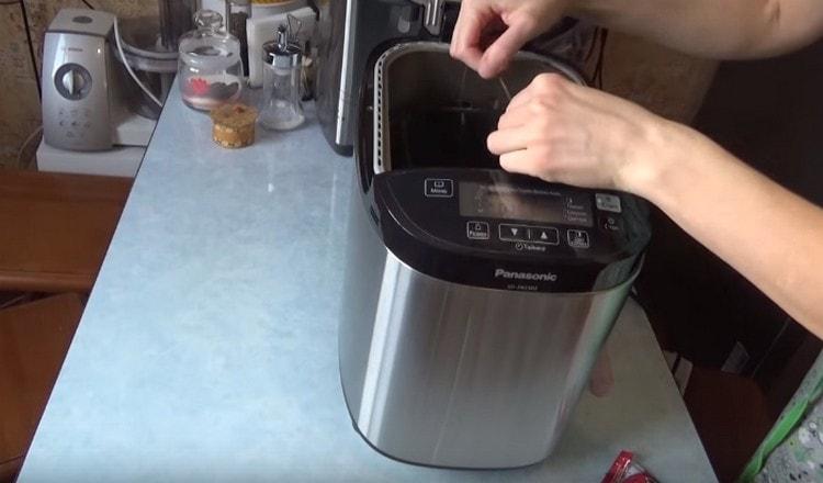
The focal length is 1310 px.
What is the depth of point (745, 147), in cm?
203.0
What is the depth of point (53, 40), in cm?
195.9
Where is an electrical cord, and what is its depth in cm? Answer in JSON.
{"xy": [130, 67], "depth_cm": 200.5}
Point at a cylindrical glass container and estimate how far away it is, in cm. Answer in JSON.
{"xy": [282, 83], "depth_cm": 192.3}
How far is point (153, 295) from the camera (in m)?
1.621
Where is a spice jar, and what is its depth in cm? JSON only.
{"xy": [210, 64], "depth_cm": 190.0}
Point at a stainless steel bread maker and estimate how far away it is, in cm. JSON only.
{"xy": [471, 272], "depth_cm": 131.2}
